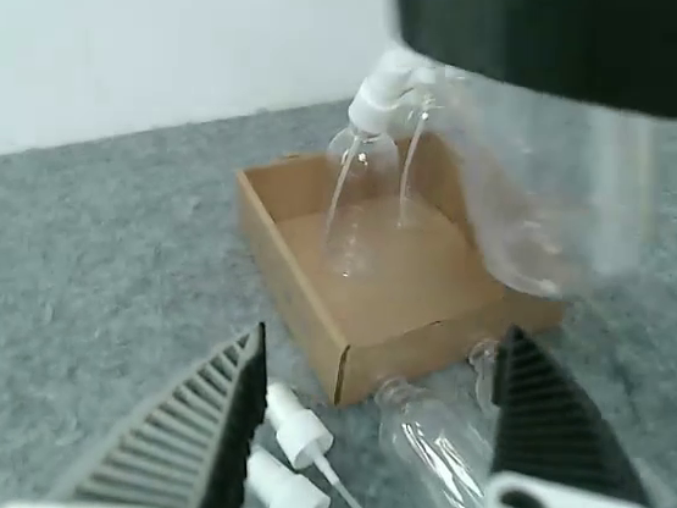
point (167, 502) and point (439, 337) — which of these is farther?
point (439, 337)

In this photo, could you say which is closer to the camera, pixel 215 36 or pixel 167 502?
pixel 167 502

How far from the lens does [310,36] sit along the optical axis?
485 millimetres

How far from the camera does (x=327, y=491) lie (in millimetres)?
254

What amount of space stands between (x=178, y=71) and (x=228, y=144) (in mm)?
71

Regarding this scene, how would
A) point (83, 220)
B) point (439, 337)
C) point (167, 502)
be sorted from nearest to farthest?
1. point (167, 502)
2. point (439, 337)
3. point (83, 220)

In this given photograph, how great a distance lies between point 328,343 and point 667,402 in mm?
188

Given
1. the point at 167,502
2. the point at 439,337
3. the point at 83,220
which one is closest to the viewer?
the point at 167,502

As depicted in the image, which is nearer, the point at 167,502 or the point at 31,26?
the point at 167,502

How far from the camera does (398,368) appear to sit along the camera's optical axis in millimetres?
283

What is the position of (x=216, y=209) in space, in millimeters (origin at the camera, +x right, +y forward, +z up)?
(-89, 398, 32)

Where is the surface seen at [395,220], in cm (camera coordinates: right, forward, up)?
(4.2, 40.2, 2.4)

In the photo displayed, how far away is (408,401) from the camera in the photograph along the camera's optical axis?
0.285 metres

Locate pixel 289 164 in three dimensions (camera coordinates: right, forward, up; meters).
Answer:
(-0.032, 0.361, 0.059)

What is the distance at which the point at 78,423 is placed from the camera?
0.269 meters

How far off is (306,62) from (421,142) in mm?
159

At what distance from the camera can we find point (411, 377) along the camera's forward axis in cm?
29.8

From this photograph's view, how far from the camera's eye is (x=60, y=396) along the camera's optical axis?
27.9cm

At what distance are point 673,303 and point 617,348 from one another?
0.214ft

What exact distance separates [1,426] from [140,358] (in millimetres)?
70

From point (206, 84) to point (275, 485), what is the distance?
0.348m

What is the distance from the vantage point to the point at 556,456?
3.31 inches

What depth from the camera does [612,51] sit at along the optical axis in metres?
0.069
